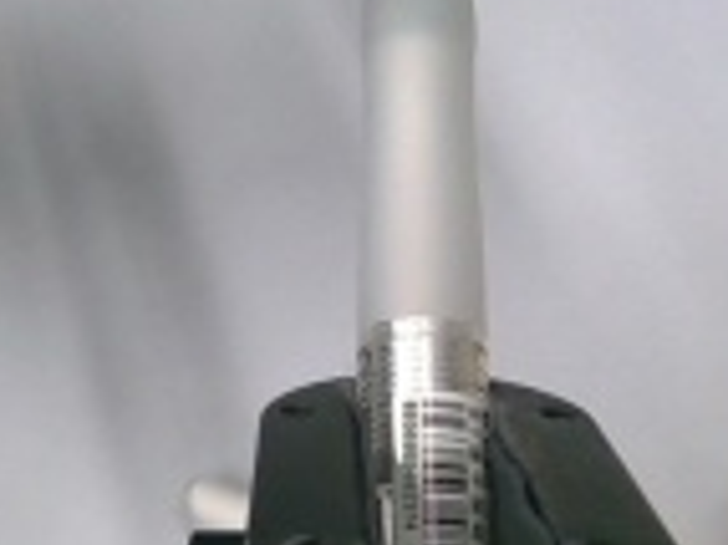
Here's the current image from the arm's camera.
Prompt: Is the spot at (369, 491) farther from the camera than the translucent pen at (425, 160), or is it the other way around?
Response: The translucent pen at (425, 160)

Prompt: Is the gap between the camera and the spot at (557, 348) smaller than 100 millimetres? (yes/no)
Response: No

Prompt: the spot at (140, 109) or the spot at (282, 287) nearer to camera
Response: The spot at (282, 287)

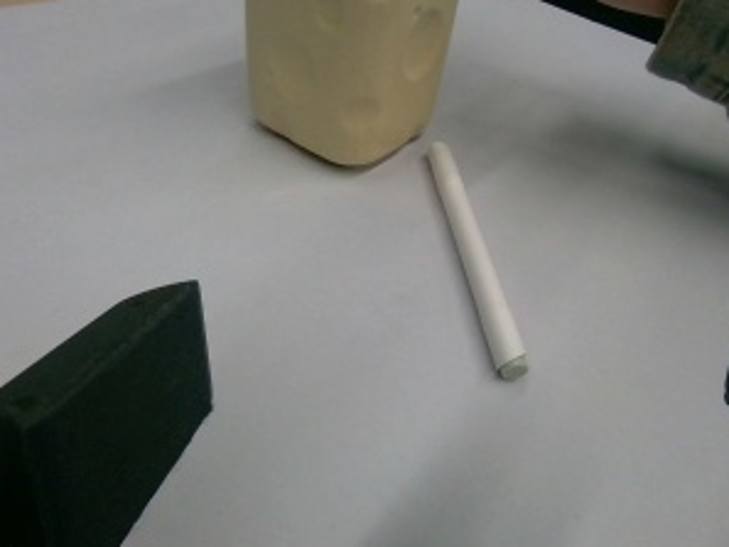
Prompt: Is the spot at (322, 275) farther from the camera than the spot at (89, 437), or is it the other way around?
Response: The spot at (322, 275)

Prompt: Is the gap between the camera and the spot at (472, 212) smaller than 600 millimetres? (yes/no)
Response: Yes

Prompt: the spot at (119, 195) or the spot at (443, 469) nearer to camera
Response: The spot at (443, 469)

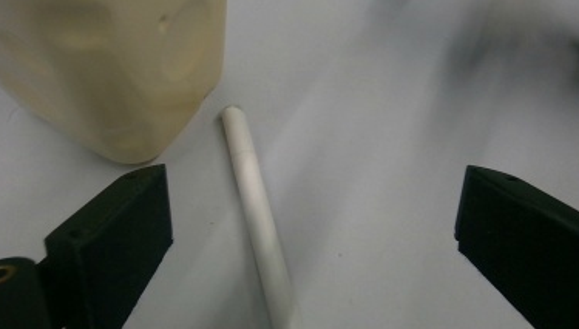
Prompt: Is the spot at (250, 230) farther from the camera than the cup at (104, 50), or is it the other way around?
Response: The spot at (250, 230)

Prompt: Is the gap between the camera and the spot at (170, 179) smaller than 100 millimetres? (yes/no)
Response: No

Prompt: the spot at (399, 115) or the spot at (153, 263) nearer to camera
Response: The spot at (153, 263)

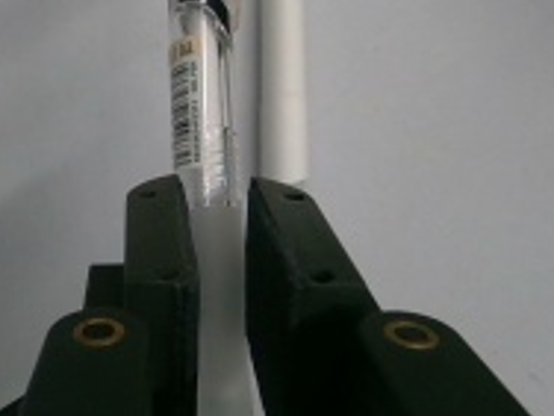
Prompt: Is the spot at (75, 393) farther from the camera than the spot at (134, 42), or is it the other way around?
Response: The spot at (134, 42)

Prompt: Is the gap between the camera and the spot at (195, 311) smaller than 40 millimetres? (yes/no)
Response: No

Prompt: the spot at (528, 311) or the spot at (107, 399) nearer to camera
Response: The spot at (107, 399)

